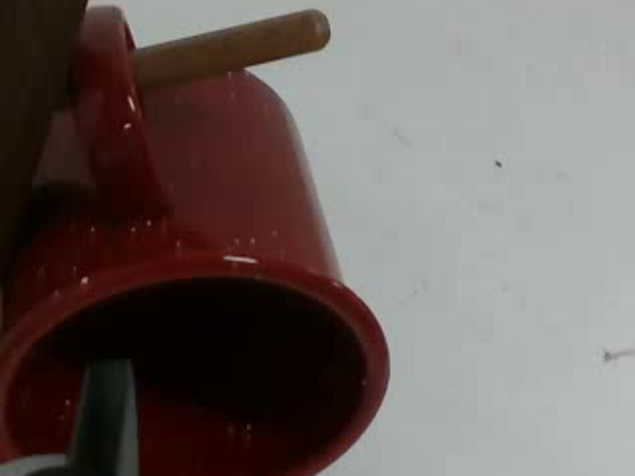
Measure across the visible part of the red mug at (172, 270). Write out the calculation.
True span ≈ 8.9 cm
Opposite edges: (26, 224), (383, 336)
Span in pixels = √((383 - 26)² + (336 - 224)²) = 374 px
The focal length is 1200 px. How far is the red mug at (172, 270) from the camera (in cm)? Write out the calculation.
Distance = focal length × true span / span in pixels = 1200 × 8.9 / 374 = 28.6 cm
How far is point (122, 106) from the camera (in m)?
0.26
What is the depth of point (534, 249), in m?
0.50
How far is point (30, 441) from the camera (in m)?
0.30
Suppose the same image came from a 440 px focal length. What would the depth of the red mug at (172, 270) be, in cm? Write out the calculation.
Distance = focal length × true span / span in pixels = 440 × 8.9 / 374 = 10.5 cm
